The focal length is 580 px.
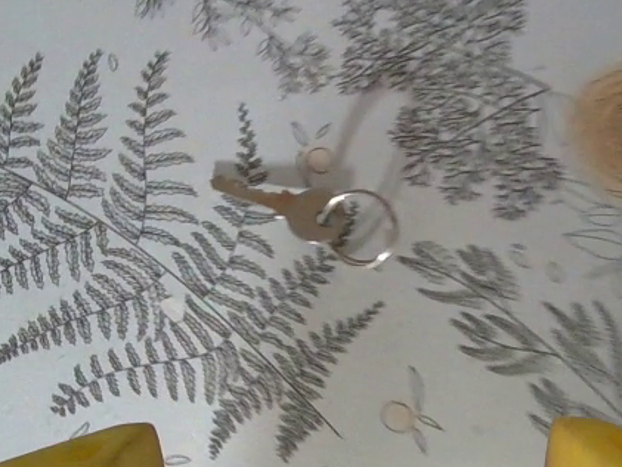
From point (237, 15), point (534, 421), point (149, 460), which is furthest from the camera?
point (237, 15)

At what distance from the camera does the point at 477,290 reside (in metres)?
0.156

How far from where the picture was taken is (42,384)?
0.539ft

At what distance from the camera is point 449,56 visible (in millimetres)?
164

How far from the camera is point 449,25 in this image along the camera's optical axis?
16.5 centimetres

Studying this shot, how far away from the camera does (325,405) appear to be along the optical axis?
0.156 metres

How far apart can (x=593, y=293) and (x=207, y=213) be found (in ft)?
0.358

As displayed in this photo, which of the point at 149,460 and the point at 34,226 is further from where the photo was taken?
the point at 34,226

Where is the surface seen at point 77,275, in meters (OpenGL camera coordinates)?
(-0.066, -0.012, -0.167)

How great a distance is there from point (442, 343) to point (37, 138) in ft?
0.427

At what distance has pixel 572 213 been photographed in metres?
0.156

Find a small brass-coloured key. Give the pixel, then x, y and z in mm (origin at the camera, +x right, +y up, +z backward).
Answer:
(274, 201), at (-10, 9, -162)

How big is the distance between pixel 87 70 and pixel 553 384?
16.0 cm

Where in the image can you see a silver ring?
(361, 228)

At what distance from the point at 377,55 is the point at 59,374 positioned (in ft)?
0.416

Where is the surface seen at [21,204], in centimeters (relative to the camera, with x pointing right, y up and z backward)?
(-8.3, 0.8, -17.1)

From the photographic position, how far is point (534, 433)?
150 mm

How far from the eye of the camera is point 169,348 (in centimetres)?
16.2
